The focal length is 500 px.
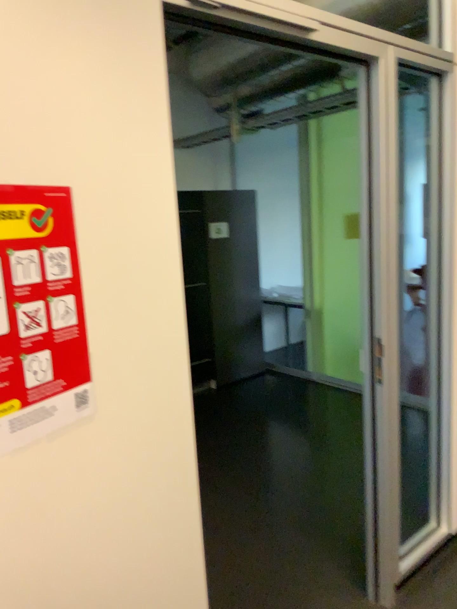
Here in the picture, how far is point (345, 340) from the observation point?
467cm

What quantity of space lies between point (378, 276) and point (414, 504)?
968 millimetres

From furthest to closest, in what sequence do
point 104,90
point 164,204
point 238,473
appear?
point 238,473
point 164,204
point 104,90

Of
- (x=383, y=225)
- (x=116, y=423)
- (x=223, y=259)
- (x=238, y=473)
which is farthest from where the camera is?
(x=223, y=259)

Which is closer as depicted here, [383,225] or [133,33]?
[133,33]

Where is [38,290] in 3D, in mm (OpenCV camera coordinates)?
(-313, -13, 832)

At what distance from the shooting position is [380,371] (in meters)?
1.88

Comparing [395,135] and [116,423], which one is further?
[395,135]

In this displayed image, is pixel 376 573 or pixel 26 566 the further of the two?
pixel 376 573

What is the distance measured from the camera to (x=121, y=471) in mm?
1014

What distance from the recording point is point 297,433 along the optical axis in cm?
380

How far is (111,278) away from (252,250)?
4.01 meters

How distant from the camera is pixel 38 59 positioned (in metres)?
0.83

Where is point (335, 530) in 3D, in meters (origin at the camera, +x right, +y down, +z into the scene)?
(0.56, 1.20, 2.59)

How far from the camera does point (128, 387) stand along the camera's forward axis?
3.40ft

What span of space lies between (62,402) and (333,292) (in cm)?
402

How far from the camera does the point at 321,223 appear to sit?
4.65 metres

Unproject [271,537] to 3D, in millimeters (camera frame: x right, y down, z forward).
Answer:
(221, 1210, 2537)

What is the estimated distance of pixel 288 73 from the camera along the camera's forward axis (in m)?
3.17

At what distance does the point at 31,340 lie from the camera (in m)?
0.83

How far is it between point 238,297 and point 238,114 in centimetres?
166

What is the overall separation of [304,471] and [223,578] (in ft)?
3.65

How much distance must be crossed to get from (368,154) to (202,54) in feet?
6.93
